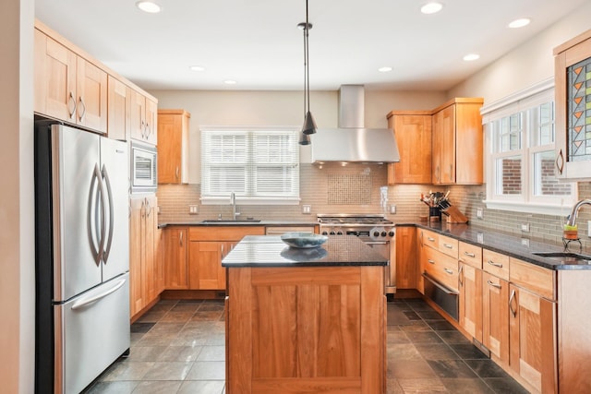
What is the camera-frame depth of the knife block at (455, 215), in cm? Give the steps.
Edges: (442, 215), (465, 215)
Real span parallel to the image plane ≈ 28.9 cm
Apparent span = 465 - 442 = 23 px
Focal length ≈ 360 px
Depth = focal length · real span / apparent span = 360 · 28.9 / 23 = 452.3 cm
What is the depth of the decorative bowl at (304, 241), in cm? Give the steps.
Edges: (281, 239), (327, 239)
Real span parallel to the image plane ≈ 31.9 cm
Apparent span = 327 - 281 = 46 px
Depth = focal length · real span / apparent span = 360 · 31.9 / 46 = 249.7 cm
